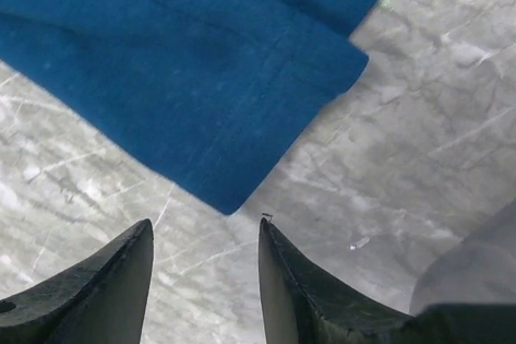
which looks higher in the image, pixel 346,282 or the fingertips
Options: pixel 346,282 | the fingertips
the fingertips
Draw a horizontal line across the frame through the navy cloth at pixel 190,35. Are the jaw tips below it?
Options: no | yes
yes
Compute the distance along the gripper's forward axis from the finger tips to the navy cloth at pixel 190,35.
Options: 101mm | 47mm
47mm
